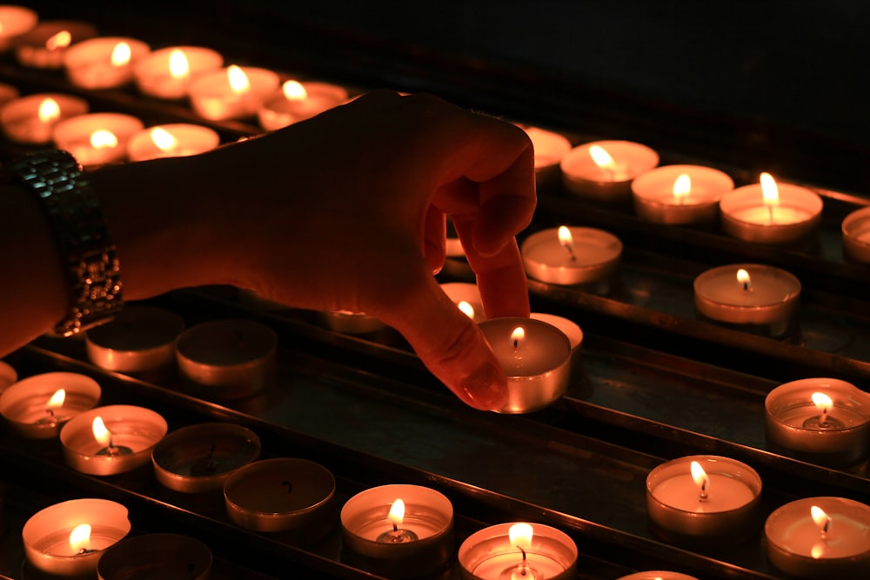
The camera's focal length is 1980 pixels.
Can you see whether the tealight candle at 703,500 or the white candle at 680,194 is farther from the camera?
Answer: That would be the white candle.
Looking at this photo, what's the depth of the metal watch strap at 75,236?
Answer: Looks like 23.4 inches.
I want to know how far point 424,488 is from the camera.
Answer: 26.8 inches or so.
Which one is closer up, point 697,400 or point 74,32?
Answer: Point 697,400, by the look of it.
